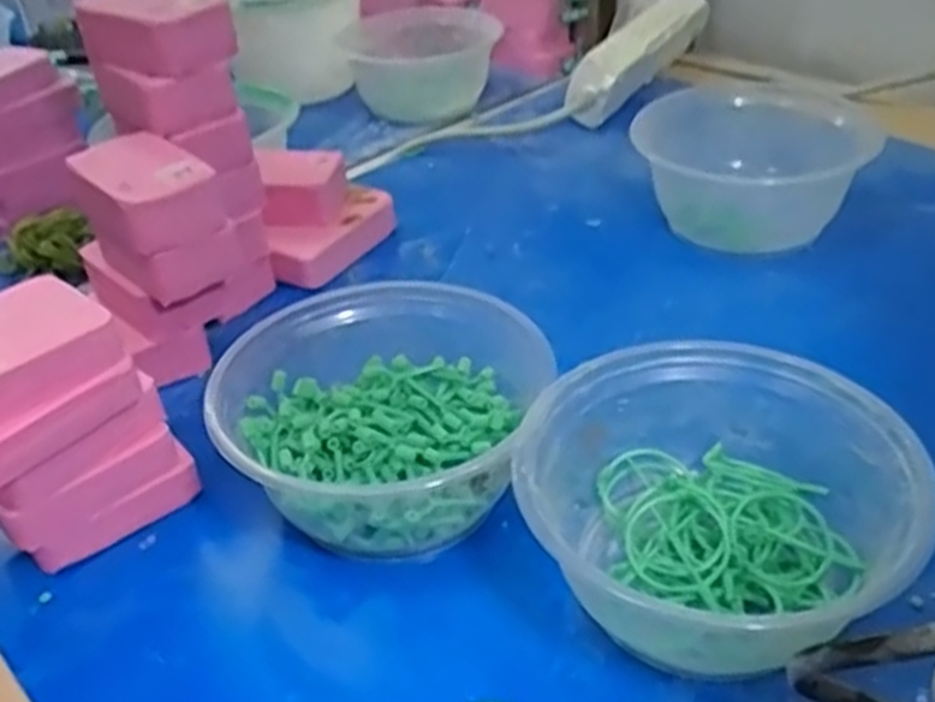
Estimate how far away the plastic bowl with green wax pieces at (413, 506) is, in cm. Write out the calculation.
Edge pixels: (208, 378), (553, 378)
Real span: about 14.6 cm
Apparent span = 553 - 208 = 345 px
Focal length: about 940 px
Distance from the camera = focal length * real span / apparent span = 940 * 14.6 / 345 = 39.8 cm
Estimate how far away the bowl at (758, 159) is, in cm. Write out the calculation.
Edge pixels: (629, 136), (886, 138)
Real span: about 15.7 cm
Apparent span = sqrt((886 - 629)^2 + (138 - 136)^2) = 257 px
Distance from the camera = focal length * real span / apparent span = 940 * 15.7 / 257 = 57.4 cm
